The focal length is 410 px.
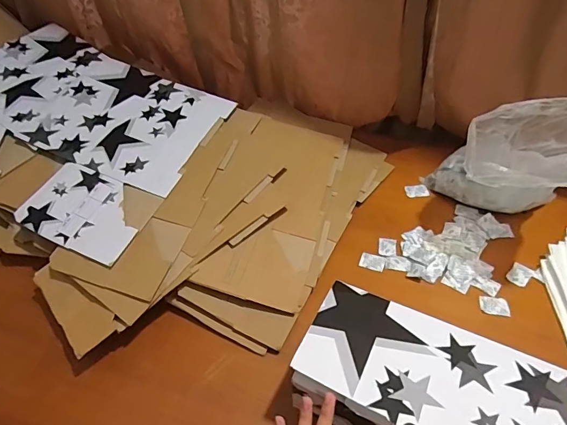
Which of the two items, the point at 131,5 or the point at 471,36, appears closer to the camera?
the point at 471,36

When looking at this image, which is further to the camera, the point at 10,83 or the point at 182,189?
the point at 10,83

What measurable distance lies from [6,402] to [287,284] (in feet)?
1.385

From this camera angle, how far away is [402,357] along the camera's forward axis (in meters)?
0.479

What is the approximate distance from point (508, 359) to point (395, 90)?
537 millimetres

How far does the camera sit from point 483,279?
0.662 metres

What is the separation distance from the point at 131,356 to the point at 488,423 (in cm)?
47.1

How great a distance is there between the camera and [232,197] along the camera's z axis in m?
0.702

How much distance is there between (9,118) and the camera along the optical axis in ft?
2.595

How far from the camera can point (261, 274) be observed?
0.646 meters

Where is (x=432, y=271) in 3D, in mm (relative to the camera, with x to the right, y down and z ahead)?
(240, 96, 669)

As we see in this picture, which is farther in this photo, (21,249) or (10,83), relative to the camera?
(10,83)

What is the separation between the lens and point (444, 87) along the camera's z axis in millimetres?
767

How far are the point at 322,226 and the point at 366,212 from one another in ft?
0.323

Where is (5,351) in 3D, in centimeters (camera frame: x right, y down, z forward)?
(-48.4, 24.3, 69.0)

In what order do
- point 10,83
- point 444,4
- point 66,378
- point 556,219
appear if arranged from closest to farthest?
point 66,378, point 444,4, point 556,219, point 10,83

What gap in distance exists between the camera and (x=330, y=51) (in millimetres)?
793

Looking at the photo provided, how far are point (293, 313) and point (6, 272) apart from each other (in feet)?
1.717

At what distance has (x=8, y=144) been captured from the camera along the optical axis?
758 millimetres

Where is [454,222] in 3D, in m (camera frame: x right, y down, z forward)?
(0.306, 0.018, 0.742)

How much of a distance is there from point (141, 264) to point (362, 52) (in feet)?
1.844

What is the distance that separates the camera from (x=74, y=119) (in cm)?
79.5

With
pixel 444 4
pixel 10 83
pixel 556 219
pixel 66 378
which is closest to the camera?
pixel 66 378
